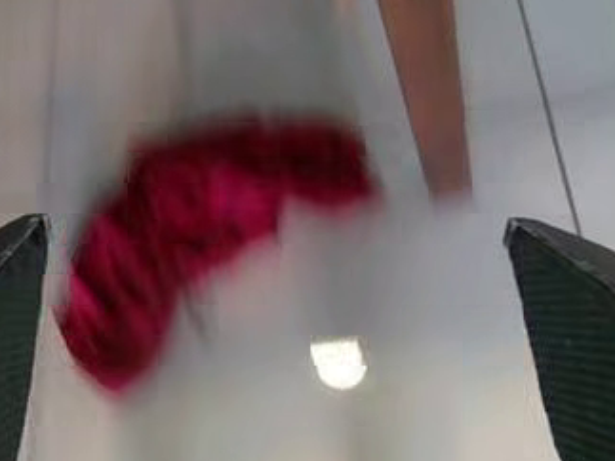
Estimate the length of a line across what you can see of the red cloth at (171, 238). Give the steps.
Real size ≈ 36.9 cm
Opposite edges: (60, 325), (322, 122)
Size in the image = √((322 - 60)² + (325 - 122)²) = 331 px
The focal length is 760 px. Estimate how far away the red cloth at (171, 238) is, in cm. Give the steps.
Distance = focal length · real size / size in the image = 760 · 36.9 / 331 = 84.7 cm
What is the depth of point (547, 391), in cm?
10.3
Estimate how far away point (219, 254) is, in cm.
80.6
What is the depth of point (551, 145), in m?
0.764
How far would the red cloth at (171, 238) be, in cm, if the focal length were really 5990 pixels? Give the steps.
Distance = focal length · real size / size in the image = 5990 · 36.9 / 331 = 667.8 cm
